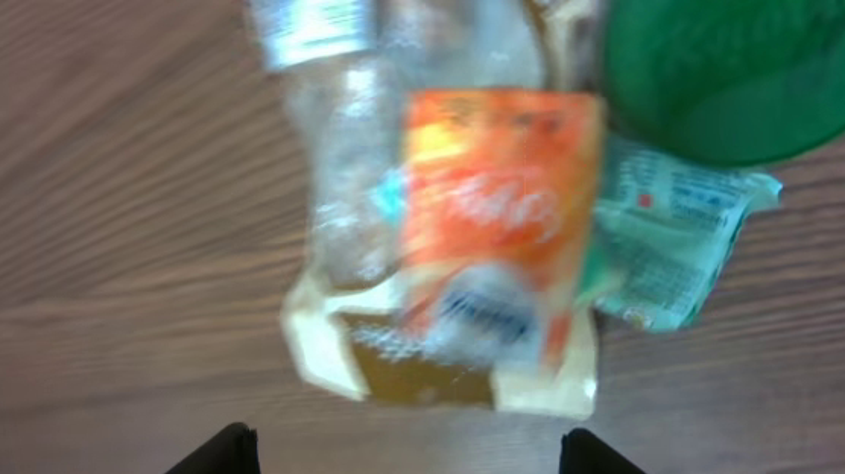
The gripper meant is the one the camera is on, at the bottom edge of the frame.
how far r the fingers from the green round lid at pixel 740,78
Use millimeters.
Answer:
113 millimeters.
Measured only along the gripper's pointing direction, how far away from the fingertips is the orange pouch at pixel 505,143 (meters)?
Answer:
0.06 meters.
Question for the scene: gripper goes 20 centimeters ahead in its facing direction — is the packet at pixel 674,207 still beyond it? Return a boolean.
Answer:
False
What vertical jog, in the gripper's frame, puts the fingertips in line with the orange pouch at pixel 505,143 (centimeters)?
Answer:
Up by 5 centimeters.
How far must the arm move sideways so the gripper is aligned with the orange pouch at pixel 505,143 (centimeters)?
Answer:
Right by 2 centimeters.
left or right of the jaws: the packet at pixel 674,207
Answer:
Right.
